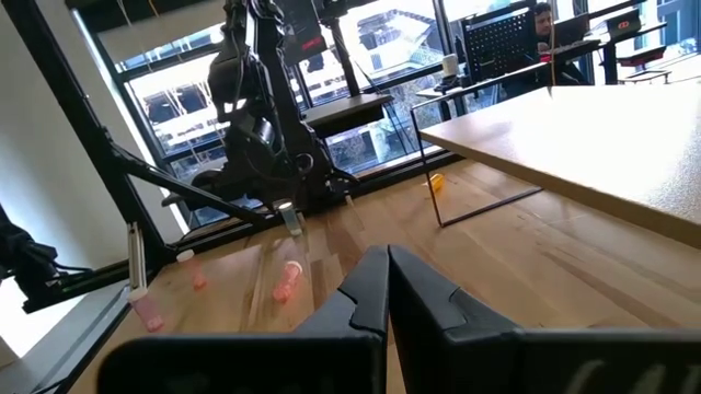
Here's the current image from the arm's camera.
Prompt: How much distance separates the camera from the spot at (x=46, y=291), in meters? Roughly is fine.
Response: That's 0.72 meters.

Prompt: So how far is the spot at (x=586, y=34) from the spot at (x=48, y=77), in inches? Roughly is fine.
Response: approx 117 inches

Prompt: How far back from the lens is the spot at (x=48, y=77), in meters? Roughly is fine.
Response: Its depth is about 0.61 meters.

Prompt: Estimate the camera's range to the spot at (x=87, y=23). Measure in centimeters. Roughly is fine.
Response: That's 296 centimeters.

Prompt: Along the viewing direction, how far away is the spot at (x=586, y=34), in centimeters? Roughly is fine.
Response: Estimated at 247 centimeters.

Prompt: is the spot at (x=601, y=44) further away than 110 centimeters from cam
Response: Yes.

